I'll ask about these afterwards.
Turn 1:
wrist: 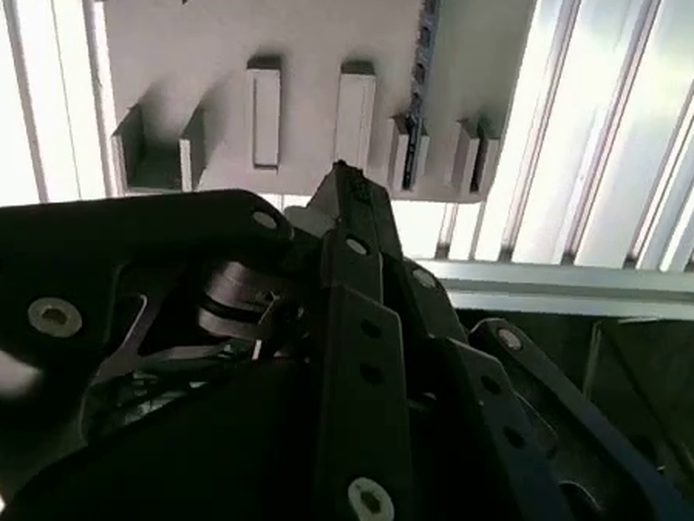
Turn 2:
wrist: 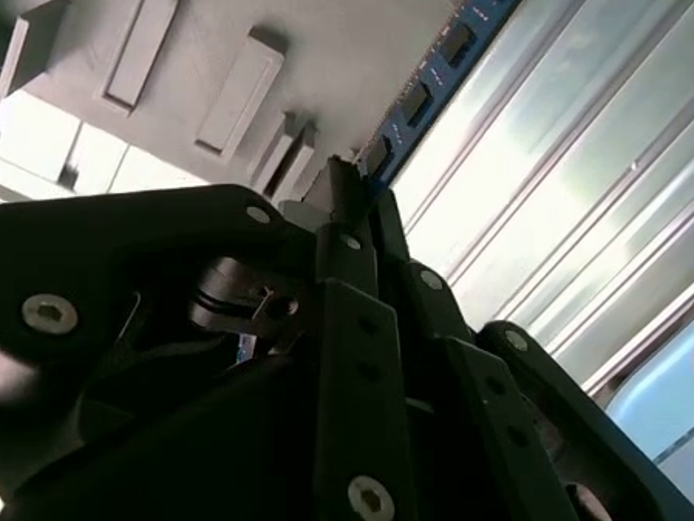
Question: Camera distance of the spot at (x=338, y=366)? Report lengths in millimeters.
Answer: 85 mm

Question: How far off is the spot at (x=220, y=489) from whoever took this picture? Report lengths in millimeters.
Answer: 67 mm

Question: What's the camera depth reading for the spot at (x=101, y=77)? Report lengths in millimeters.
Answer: 250 mm

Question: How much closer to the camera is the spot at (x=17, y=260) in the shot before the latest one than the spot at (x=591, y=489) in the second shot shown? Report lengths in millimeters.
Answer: 27 mm

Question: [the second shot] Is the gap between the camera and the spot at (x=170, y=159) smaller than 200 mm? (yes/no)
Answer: no

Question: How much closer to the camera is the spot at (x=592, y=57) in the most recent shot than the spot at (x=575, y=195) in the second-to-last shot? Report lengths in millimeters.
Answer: 92 mm

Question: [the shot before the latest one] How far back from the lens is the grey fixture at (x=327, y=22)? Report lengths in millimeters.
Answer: 296 mm

